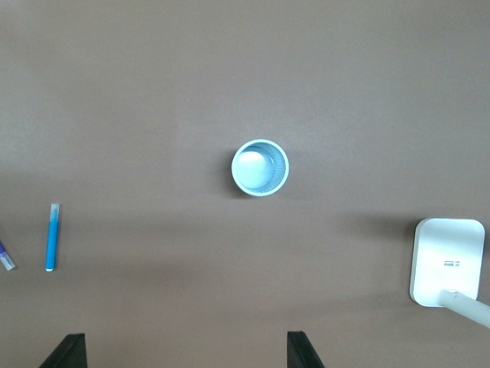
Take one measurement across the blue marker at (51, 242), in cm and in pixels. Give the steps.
True span ≈ 13.2 cm
Edges: (49, 271), (55, 203)
Span in pixels = √((55 − 49)² + (271 − 203)²) = 68 px
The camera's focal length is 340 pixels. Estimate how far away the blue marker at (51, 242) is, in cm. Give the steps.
Depth = focal length × true span / span in pixels = 340 × 13.2 / 68 = 66.0 cm
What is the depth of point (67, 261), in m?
0.668
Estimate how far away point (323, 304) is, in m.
0.661
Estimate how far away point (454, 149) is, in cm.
61.9
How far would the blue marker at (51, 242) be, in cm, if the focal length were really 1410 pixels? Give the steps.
Depth = focal length × true span / span in pixels = 1410 × 13.2 / 68 = 273.7 cm
